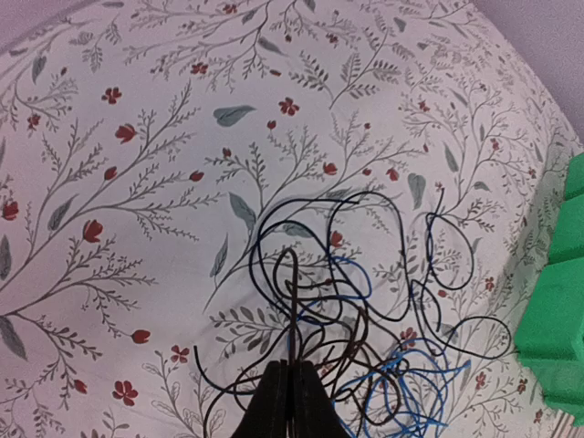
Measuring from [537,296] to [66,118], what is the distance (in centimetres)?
45.7

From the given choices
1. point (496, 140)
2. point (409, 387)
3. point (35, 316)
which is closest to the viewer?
point (35, 316)

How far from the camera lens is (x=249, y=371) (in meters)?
0.176

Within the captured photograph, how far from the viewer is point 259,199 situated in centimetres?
21.0

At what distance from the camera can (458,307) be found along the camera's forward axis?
22.5 centimetres

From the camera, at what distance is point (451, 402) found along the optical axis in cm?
19.9

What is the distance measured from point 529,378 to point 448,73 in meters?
0.353

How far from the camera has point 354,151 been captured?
0.788 ft

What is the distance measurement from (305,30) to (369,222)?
0.197 metres

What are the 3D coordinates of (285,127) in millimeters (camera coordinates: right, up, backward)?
(-3, 67, -231)

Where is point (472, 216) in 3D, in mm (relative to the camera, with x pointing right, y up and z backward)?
(170, -2, -255)

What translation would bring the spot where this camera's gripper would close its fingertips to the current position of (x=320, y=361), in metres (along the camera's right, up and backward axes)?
(0.020, -0.044, -0.094)

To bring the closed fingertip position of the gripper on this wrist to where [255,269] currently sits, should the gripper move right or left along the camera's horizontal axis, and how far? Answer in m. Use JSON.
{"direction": "left", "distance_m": 0.022}

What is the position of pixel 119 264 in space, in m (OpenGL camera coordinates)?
(-0.107, -0.031, -0.175)

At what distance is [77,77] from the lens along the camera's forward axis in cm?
20.1

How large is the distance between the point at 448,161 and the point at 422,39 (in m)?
0.175

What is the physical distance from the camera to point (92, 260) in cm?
17.0

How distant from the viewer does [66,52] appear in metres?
0.204

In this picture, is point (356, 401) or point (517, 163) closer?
point (356, 401)

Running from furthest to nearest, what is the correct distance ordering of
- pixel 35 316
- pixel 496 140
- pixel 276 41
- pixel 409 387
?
1. pixel 496 140
2. pixel 276 41
3. pixel 409 387
4. pixel 35 316

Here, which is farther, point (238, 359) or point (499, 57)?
point (499, 57)

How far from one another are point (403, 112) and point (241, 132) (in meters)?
0.154

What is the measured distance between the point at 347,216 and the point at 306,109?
92 millimetres

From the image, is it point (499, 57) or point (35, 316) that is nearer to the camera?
point (35, 316)

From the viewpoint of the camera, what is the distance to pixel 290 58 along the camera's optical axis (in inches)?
10.00

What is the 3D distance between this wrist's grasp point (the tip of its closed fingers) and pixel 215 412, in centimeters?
10.9

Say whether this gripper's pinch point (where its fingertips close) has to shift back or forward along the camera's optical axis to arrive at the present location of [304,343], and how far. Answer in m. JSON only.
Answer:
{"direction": "forward", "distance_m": 0.095}
